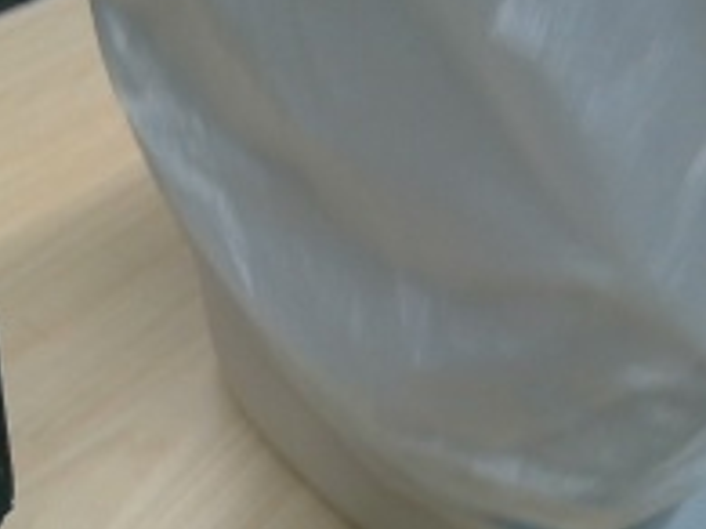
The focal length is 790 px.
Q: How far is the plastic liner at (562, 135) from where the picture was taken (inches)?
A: 4.0
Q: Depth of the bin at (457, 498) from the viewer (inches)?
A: 6.6
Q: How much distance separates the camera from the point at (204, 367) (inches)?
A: 12.7
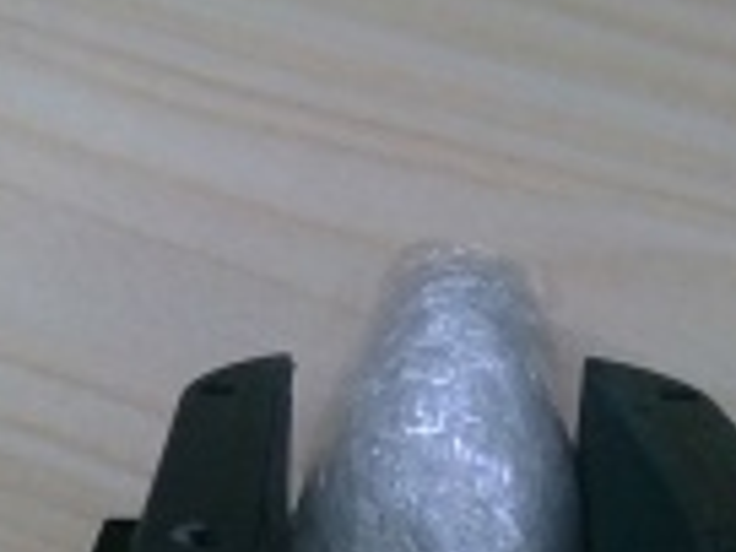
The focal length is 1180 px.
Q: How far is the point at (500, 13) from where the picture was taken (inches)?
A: 5.9
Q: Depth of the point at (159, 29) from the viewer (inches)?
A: 5.9
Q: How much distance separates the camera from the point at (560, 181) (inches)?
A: 5.4
